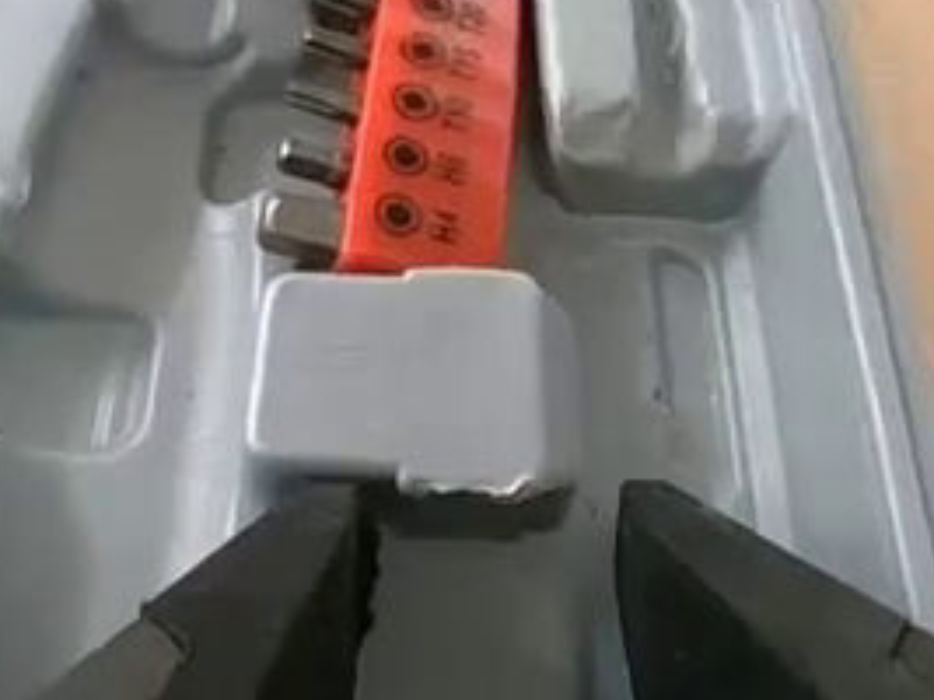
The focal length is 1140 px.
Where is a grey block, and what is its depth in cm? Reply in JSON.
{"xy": [404, 379], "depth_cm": 11.4}
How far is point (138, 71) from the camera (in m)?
0.141
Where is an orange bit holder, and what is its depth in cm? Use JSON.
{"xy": [421, 43], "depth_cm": 13.1}
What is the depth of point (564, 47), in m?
0.131
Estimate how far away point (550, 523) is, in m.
0.114
